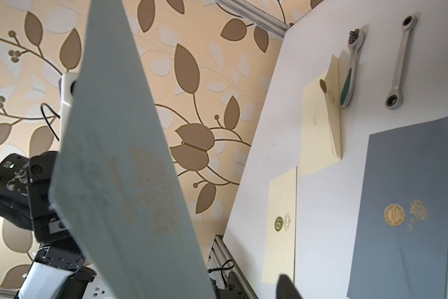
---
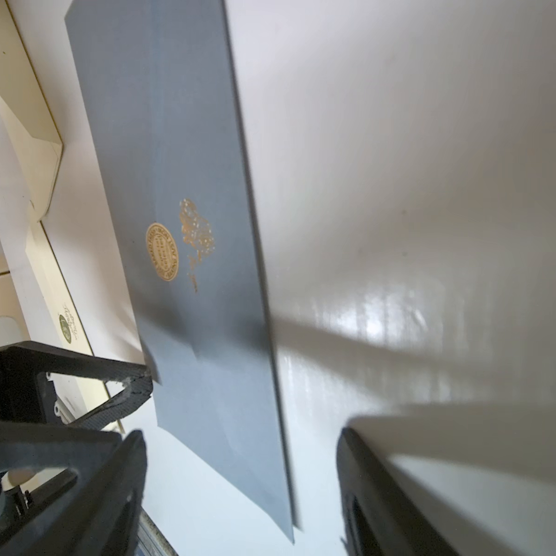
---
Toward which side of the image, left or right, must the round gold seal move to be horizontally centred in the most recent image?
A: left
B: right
B
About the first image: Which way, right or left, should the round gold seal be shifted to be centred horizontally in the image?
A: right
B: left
B
